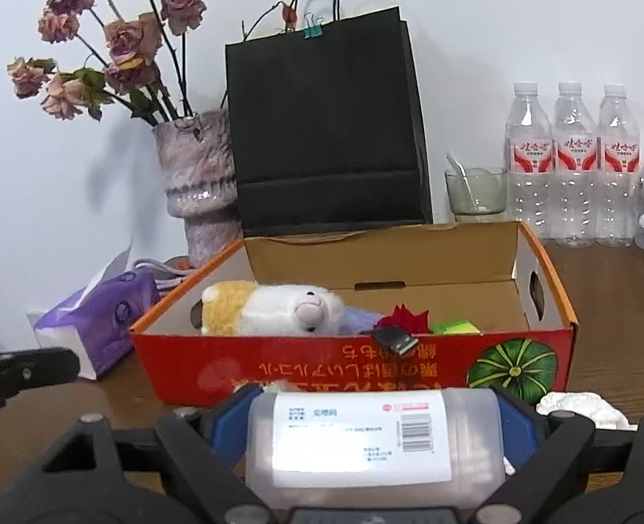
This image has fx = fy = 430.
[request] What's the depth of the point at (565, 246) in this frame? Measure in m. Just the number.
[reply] 0.521
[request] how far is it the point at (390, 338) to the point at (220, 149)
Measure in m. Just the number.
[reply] 0.465
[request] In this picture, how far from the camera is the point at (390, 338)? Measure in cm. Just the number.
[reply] 22.8
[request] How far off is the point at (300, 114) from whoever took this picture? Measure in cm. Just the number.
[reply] 52.5
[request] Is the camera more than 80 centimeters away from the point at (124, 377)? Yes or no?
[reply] No.
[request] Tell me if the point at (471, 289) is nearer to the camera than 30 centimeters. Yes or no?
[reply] No.
